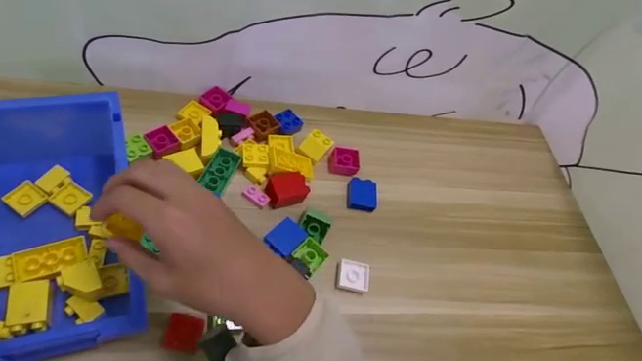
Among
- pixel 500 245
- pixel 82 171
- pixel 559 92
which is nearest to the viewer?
pixel 82 171

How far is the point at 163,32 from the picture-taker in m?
0.50

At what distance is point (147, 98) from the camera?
58.1cm

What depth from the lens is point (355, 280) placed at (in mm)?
538

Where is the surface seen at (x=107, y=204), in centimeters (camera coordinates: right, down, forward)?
(-14.2, 1.9, 31.1)

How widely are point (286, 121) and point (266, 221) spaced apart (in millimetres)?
151

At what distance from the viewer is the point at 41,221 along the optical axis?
18.04 inches

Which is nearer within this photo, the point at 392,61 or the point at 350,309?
the point at 350,309

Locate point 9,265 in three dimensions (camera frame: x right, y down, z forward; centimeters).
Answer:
(-28.4, 8.8, 42.2)

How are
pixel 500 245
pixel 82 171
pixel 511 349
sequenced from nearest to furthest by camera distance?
pixel 82 171, pixel 511 349, pixel 500 245

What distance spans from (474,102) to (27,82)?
590 millimetres

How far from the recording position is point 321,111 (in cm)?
65.8

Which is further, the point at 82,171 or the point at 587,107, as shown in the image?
the point at 587,107

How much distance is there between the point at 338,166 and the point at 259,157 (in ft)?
0.35

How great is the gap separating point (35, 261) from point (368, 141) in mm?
422

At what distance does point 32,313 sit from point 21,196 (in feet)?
0.43

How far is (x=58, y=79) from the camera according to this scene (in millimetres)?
531

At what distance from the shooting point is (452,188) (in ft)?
2.14

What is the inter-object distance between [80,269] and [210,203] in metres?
0.19

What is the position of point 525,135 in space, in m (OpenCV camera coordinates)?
(0.305, -0.077, 0.757)

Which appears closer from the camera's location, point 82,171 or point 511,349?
point 82,171

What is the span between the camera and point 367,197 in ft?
1.96

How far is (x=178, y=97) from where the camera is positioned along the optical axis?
0.60m
